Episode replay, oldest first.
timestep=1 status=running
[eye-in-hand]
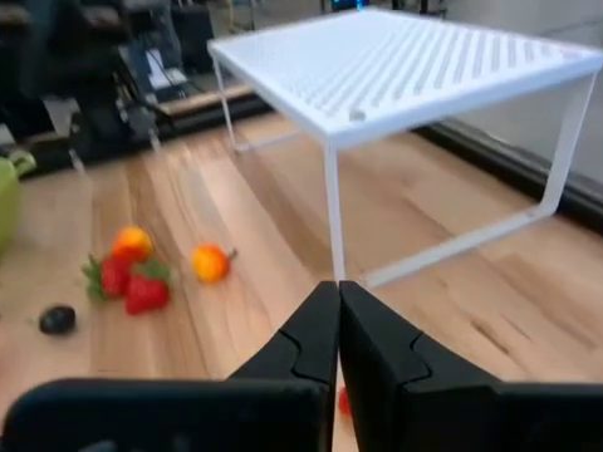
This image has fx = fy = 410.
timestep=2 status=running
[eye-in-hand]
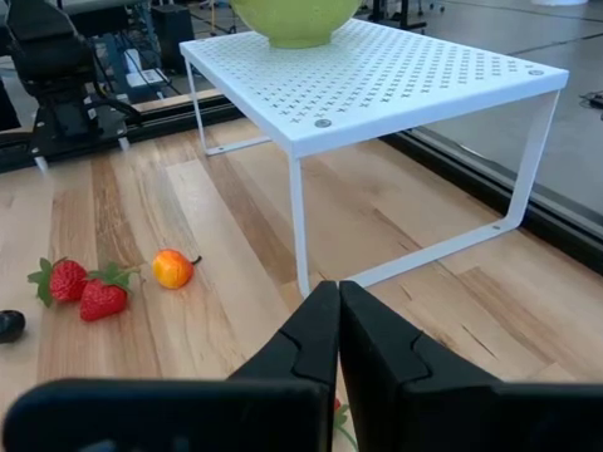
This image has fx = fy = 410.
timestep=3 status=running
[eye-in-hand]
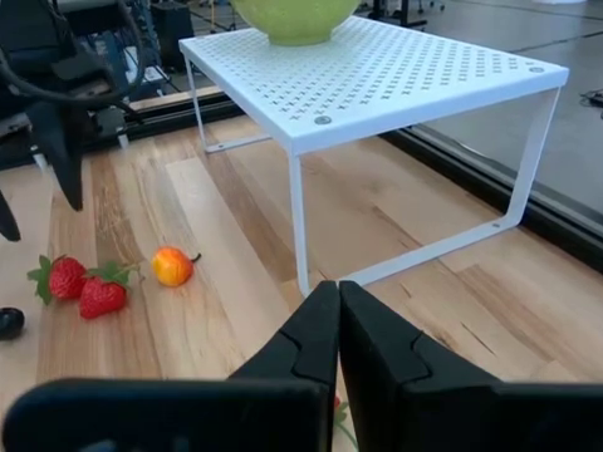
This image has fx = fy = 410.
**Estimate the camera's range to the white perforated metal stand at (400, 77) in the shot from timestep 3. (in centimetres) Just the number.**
30.0

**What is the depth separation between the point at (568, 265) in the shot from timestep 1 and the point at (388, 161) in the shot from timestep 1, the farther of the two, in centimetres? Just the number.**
16.7

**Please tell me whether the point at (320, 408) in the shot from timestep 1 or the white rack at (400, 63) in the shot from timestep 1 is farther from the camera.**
white rack at (400, 63) in the shot from timestep 1

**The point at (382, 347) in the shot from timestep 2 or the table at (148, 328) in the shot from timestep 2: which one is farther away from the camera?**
table at (148, 328) in the shot from timestep 2

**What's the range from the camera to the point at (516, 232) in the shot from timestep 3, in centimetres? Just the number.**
36.3

